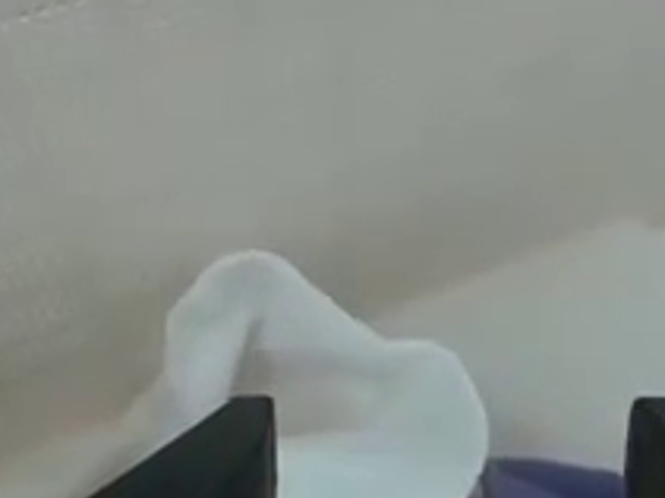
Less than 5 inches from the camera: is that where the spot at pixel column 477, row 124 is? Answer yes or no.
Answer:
No
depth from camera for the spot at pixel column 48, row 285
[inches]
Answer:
10.9 inches.
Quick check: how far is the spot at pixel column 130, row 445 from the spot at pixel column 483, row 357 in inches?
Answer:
Approximately 5.1 inches.
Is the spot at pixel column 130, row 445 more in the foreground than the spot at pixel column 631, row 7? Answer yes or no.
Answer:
No
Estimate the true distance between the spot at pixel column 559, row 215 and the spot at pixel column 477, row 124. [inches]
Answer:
My estimate is 3.3 inches.
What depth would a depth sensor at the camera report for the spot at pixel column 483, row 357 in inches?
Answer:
Roughly 14.6 inches from the viewpoint.
